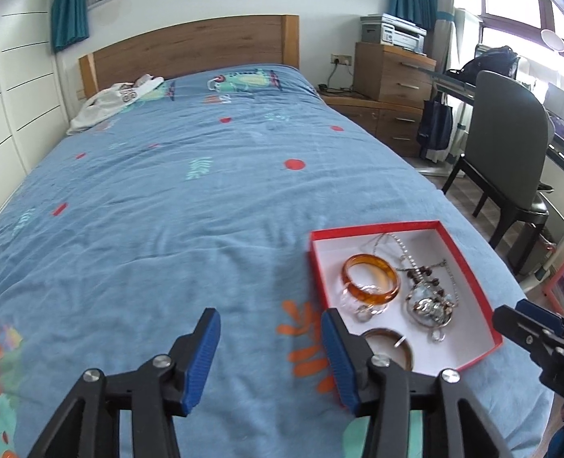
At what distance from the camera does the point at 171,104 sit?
1001mm

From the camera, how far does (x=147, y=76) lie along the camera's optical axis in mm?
1068

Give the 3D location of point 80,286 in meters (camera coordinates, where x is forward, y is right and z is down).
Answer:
(0.266, -0.292, 0.078)

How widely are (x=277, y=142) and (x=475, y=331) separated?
22.62 inches

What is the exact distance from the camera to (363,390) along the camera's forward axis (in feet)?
0.205

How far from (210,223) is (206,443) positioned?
0.293 meters

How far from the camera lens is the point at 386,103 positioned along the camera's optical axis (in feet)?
4.758

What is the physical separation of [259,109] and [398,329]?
2.811 feet

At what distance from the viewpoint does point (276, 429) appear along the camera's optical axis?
0.558 ft

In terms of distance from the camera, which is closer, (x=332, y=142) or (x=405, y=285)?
(x=405, y=285)

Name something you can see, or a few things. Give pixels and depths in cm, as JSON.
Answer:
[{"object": "blue bedspread", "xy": [178, 203], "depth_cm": 40.3}]

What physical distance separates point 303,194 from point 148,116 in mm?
878

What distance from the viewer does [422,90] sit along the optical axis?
1.389 meters

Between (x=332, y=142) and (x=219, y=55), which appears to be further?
(x=219, y=55)

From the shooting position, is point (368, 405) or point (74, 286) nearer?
point (368, 405)

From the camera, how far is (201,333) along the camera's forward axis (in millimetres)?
90

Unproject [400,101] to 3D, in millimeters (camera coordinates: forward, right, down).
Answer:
(1449, 840, -910)

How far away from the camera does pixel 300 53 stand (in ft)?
4.828
